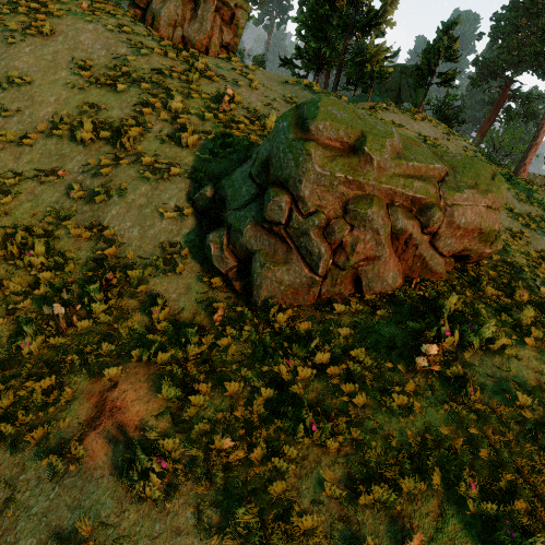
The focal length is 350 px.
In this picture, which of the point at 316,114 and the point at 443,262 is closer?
the point at 316,114

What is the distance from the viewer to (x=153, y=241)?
7487 millimetres

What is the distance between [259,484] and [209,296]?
3.42 metres

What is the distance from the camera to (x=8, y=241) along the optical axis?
22.8 ft

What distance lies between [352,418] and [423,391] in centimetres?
132

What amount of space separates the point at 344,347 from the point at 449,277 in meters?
3.14

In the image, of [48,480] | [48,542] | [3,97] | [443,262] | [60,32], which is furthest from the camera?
[60,32]

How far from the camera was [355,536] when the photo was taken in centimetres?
484

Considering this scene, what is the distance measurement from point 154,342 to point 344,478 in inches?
145

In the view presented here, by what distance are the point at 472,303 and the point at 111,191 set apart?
26.3 ft

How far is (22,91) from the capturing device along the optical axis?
28.7 ft

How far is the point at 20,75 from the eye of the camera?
8933mm

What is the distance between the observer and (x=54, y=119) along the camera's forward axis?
27.9ft

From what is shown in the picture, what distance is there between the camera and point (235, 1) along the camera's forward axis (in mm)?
13228

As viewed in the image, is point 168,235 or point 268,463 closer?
point 268,463

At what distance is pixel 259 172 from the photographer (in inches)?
276

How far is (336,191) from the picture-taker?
20.3 feet

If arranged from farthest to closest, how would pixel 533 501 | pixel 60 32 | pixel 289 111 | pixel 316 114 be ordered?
pixel 60 32
pixel 289 111
pixel 316 114
pixel 533 501

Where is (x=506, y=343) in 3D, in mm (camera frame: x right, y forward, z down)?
(4083, 6635, 1221)

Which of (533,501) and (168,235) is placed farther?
(168,235)

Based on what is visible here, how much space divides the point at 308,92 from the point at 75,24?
320 inches

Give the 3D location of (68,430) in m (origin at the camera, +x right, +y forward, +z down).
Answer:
(-3.05, 5.11, 2.34)

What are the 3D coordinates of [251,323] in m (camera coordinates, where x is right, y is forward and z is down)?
(-0.43, 6.81, 0.97)
